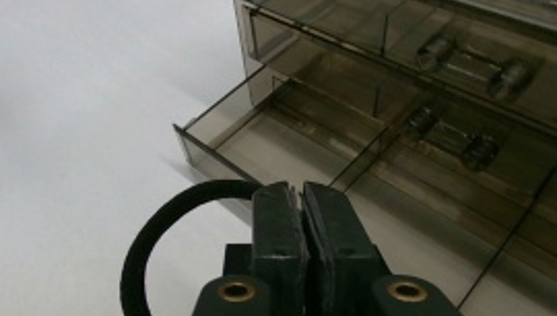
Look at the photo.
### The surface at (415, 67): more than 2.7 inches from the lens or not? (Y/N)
Y

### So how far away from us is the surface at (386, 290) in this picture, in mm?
69

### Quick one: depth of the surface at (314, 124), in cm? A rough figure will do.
26

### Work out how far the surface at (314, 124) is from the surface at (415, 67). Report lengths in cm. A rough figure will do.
9

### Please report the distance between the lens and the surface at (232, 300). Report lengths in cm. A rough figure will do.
7

